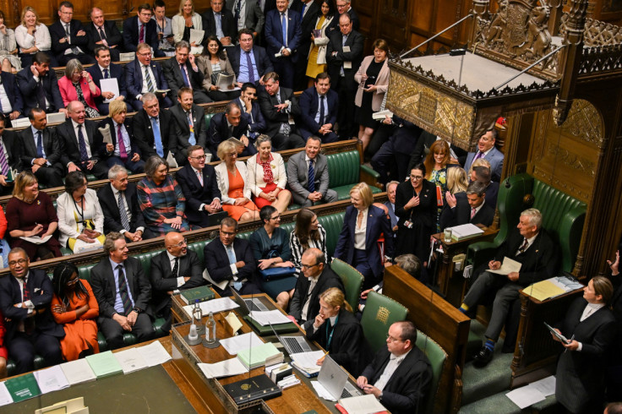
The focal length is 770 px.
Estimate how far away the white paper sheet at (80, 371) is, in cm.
494.1
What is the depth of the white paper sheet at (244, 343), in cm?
492.6
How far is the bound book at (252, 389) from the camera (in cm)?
445.7
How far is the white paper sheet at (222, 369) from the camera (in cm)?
462.9
